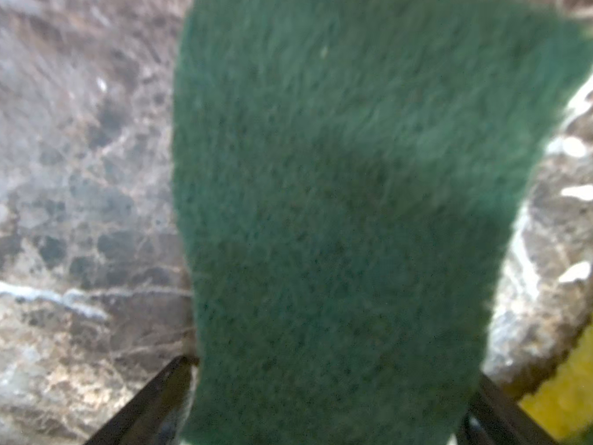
Question: Find the depth of the spot at <573, 110>.
Answer: 0.068 m

Question: Depth estimate for the spot at <44, 56>, please.
Answer: 0.074 m

Question: So how far away from us is the spot at <503, 399> in this picture?
Answer: 0.071 m

Question: Depth to the spot at <563, 282>, please.
Answer: 0.083 m

Question: Estimate the distance between the camera and the spot at <569, 166>.
Answer: 0.072 m

Question: How far is the spot at <120, 59> from me, looking through this camera?
Answer: 0.072 m

Question: Please report the distance between the lens and the spot at <231, 253>.
Answer: 0.085 m

Question: Can you measure the spot at <563, 282> to the spot at <231, 253>?
Answer: 0.097 m

